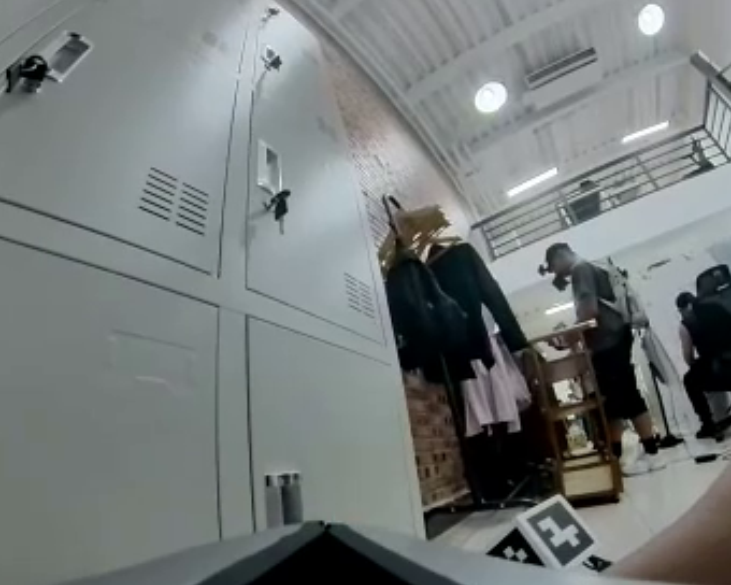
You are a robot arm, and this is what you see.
From where the picture was taken, pixel (72, 334) is about 6 in away.
From where the picture was taken, pixel (151, 420) is about 7 in away.
From where the picture was taken, pixel (405, 147) is about 146 in away.
From where the picture was taken, pixel (147, 504) is about 6 in away.
From where the picture was taken, pixel (151, 213) is about 10 in away.
From where the picture was taken, pixel (239, 192) is about 15 in away.
The Euclidean distance from pixel (239, 192) to pixel (405, 147) measures 147 in.
From the viewpoint of this photo, pixel (127, 435) is 6 in away.
